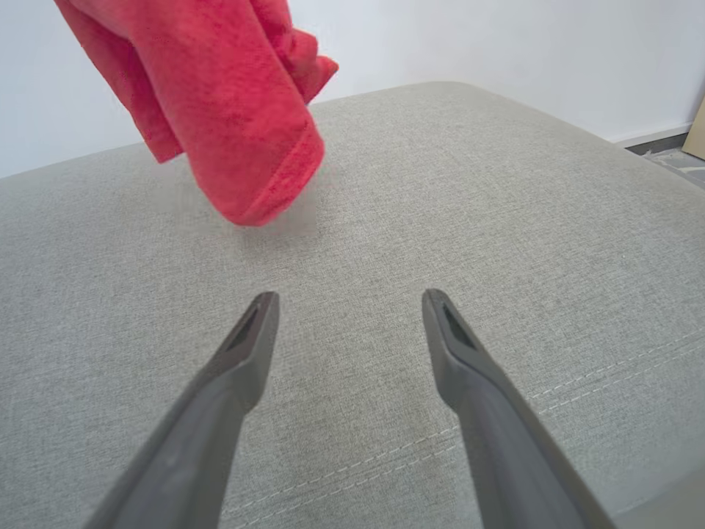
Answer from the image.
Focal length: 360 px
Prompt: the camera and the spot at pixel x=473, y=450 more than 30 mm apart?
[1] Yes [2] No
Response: 1

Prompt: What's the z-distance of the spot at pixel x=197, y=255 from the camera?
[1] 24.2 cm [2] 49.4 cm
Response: 1

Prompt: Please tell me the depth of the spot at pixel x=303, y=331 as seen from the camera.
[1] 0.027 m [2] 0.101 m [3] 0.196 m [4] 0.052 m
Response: 3

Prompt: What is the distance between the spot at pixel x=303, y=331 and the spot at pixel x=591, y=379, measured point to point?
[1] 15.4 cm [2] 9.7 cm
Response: 1

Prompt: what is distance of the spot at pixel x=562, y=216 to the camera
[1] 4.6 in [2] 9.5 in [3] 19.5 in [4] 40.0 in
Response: 2

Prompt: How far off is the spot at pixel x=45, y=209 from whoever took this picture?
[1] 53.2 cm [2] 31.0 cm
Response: 2

